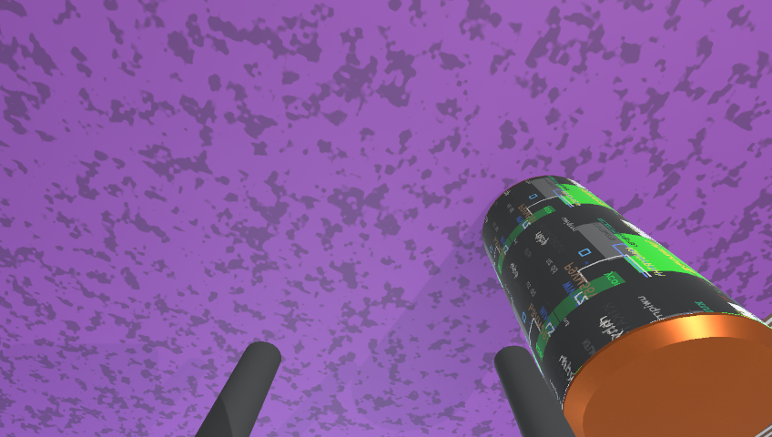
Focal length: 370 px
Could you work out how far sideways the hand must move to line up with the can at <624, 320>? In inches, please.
Around 2.7 inches right.
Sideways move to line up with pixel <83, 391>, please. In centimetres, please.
Roughly 23.9 centimetres left.
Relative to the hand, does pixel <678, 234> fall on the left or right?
Pretty sure it's right.
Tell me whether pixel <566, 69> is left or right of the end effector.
Right, I think.
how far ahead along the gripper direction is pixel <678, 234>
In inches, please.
About 4.0 inches, forward only.
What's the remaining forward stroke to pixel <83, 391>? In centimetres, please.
Still 12.2 centimetres.
